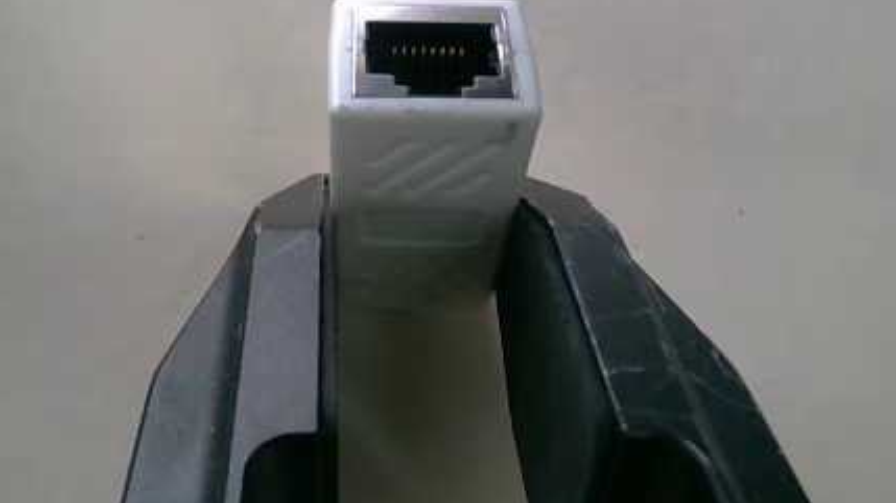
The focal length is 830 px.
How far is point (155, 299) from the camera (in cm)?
10.7
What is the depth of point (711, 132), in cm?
13.8
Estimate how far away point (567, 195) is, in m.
0.09
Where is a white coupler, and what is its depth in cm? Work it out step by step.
Pixel: (431, 147)
Opposite edges: (331, 155), (529, 155)
Size in pixels = 529 - 331 = 198 px
Real size ≈ 2.0 cm
Depth = focal length × real size / size in pixels = 830 × 2.0 / 198 = 8.4 cm
